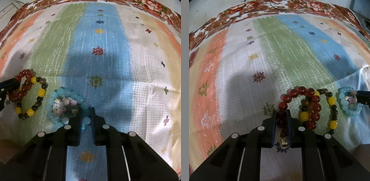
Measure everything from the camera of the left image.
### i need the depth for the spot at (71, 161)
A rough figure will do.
Roughly 0.10 meters.

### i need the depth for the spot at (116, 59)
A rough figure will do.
Roughly 0.14 meters.

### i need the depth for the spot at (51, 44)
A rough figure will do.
Roughly 0.16 meters.

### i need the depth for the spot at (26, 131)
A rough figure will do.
Roughly 0.11 meters.

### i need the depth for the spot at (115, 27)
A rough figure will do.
Roughly 0.16 meters.

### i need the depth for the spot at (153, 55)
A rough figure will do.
Roughly 0.14 meters.

